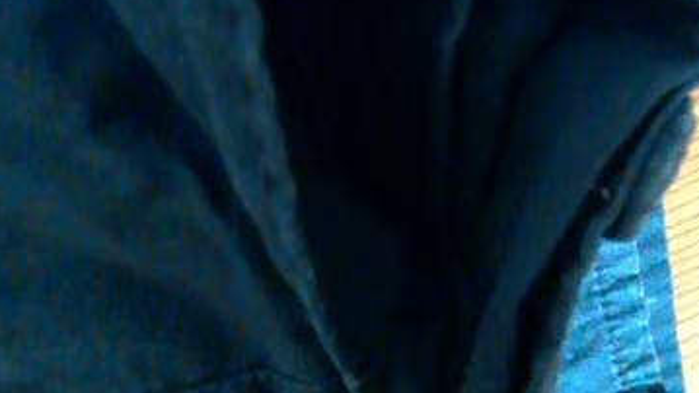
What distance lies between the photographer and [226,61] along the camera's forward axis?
0.426 ft

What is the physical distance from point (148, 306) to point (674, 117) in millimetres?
128

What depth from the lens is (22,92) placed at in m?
0.13

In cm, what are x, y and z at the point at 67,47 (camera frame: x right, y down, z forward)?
(-5.2, -2.7, 12.7)

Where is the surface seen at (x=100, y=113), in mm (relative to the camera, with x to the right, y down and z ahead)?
(-47, -15, 130)

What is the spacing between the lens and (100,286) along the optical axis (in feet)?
0.44

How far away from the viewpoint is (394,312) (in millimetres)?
142

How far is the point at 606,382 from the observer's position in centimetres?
16.5

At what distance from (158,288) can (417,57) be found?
7.3cm

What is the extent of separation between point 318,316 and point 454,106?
0.06m

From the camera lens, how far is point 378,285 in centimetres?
14.1

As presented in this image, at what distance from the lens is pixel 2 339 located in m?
0.13

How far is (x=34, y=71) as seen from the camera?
127 millimetres

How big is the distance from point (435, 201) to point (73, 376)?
0.276 ft

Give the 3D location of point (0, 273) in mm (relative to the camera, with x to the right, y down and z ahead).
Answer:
(-66, 15, 130)

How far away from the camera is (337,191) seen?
140mm

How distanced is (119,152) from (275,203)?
3.1cm

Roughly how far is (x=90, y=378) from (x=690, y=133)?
5.91 inches
